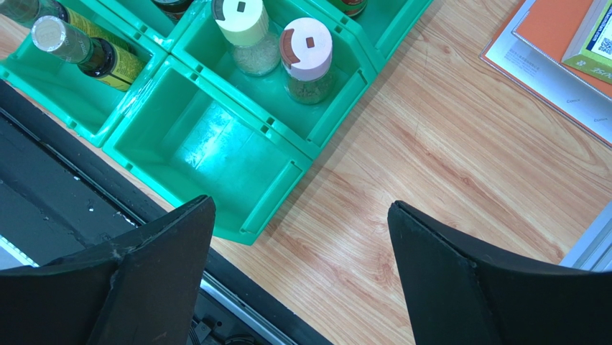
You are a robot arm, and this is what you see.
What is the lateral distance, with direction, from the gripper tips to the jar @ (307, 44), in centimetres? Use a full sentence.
The off-center distance of the jar @ (307, 44) from the gripper centerline is 0.4 cm to the right.
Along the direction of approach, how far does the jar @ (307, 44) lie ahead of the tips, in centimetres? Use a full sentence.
The along-axis distance from the fingertips to the jar @ (307, 44) works out to 17.6 cm.
